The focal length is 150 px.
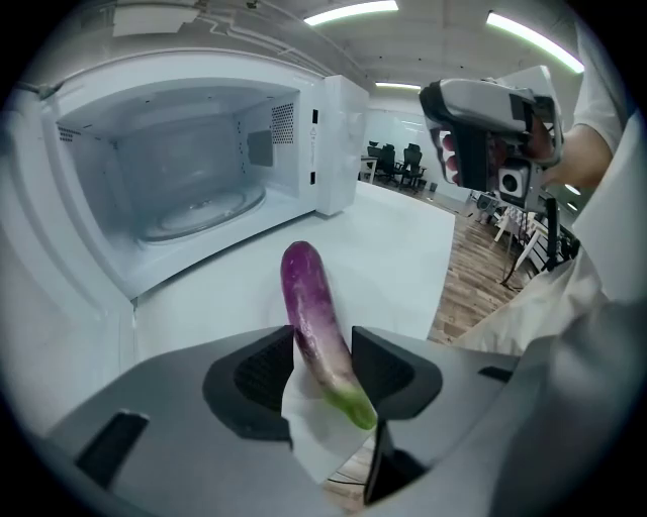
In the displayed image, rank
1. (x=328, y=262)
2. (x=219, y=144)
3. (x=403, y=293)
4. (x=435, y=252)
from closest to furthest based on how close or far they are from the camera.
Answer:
(x=403, y=293) < (x=328, y=262) < (x=435, y=252) < (x=219, y=144)

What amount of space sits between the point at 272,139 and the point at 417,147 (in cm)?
421.4

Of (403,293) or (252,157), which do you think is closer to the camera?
(403,293)

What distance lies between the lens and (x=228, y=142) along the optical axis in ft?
1.000

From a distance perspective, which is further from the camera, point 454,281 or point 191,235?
point 454,281

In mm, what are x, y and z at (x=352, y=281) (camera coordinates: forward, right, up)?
(190, 37, -33)

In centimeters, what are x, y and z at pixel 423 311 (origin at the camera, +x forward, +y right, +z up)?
(15.8, 11.9, -6.7)

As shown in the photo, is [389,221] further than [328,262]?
Yes

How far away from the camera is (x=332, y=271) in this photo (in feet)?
0.660

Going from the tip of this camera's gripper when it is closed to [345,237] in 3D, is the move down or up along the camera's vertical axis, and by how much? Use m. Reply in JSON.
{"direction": "up", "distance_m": 0.085}

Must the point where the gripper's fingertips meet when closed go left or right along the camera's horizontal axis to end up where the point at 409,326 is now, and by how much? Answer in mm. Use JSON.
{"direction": "right", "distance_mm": 86}

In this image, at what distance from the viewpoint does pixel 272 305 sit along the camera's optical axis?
15.5 cm

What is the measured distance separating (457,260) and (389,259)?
1.997 metres

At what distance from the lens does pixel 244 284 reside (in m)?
0.173

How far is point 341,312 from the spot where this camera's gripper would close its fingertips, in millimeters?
47

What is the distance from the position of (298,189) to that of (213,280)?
0.634ft

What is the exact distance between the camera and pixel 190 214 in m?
0.209

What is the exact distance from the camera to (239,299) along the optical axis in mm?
156

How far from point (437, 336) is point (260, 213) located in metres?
1.278

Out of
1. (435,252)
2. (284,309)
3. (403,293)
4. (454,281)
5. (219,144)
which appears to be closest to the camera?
(284,309)

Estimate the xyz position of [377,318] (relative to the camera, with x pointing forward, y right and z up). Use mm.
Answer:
(151, 58, -67)

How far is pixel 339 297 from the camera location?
0.170 metres

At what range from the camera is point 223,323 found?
0.434 ft

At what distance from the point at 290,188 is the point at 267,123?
135 millimetres

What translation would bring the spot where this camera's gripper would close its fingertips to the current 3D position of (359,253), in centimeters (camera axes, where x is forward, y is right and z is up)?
(12.4, 4.8, 5.6)

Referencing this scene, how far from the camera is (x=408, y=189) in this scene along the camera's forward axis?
3817mm

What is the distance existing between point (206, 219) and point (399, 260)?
30.2cm
